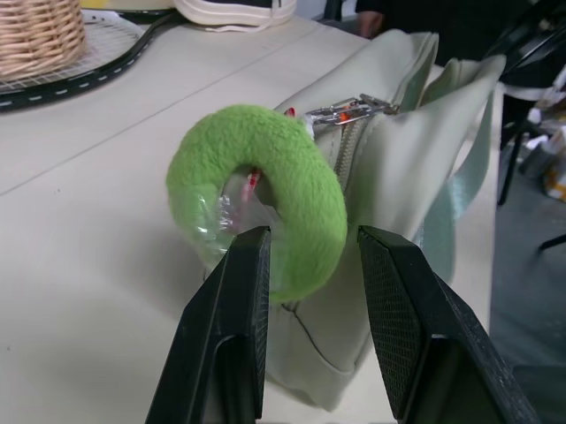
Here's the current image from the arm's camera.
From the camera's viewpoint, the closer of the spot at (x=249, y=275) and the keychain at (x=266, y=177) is the spot at (x=249, y=275).
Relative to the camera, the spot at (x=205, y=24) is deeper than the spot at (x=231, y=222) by 47 centimetres.
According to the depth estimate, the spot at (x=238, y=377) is 6 centimetres from the camera.
